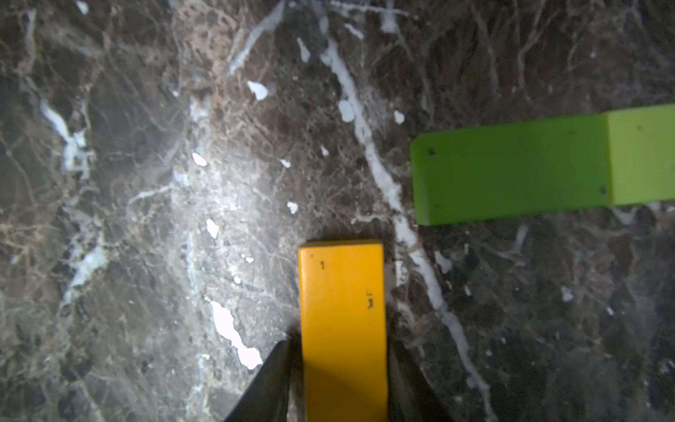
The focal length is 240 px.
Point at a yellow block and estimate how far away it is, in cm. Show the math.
Position in the image: (341, 267)
Edges: (301, 333), (385, 330)
Size in the image = sqrt((385 - 301)**2 + (333 - 330)**2) = 84 px
True size ~ 2.9 cm
Depth = focal length * true size / size in the image = 240 * 2.9 / 84 = 8.3 cm
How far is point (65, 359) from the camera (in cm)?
9.9
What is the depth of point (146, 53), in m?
0.09
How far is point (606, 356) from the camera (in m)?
0.10
